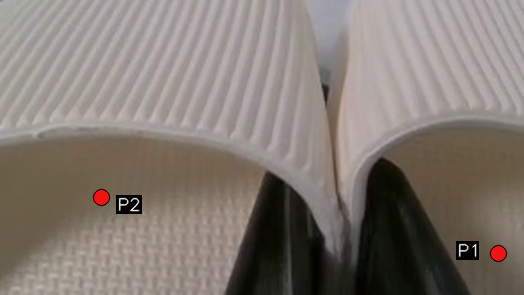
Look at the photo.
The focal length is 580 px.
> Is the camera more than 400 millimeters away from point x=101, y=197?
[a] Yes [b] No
b
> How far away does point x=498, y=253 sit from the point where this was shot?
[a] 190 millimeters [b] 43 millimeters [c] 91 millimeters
a
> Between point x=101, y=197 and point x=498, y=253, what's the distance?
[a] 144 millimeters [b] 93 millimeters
a
